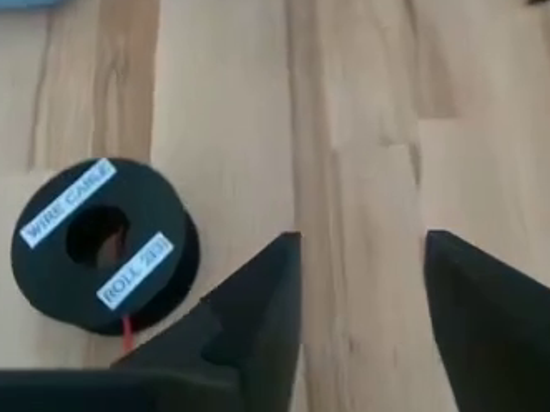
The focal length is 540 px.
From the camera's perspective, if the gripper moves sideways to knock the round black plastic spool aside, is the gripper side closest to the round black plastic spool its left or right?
left

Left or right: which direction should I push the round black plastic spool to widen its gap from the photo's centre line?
left

